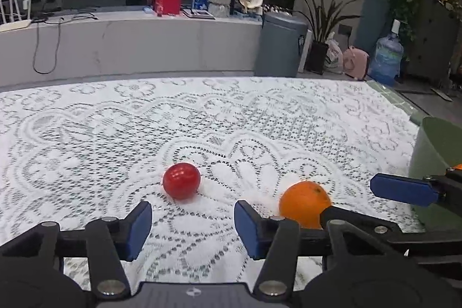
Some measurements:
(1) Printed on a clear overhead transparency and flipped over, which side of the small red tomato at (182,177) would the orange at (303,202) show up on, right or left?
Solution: left
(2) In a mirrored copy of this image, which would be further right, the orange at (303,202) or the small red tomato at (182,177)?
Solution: the small red tomato
